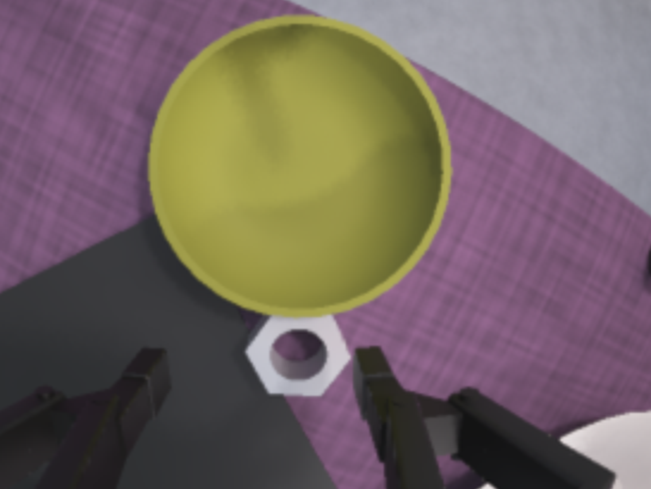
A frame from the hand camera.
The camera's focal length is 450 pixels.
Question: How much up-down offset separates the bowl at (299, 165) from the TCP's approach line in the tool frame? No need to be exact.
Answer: up: 0.06 m

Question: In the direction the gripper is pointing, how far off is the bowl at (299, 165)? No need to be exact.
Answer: about 0.04 m

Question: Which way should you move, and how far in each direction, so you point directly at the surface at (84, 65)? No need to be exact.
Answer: left: 0.07 m; up: 0.10 m

